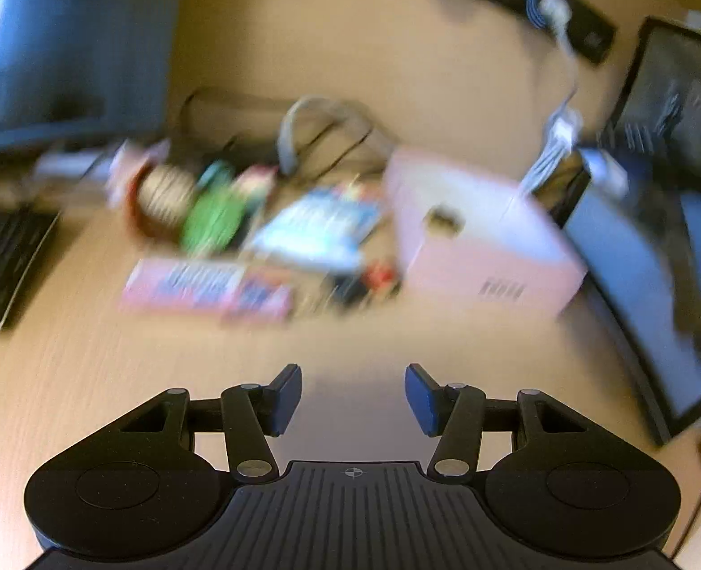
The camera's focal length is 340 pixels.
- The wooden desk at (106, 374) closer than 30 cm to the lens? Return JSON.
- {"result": true}
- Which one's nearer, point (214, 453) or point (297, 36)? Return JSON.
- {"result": "point (214, 453)"}
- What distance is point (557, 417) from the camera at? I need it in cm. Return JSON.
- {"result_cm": 7.1}
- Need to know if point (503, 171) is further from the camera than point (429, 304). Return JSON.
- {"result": true}
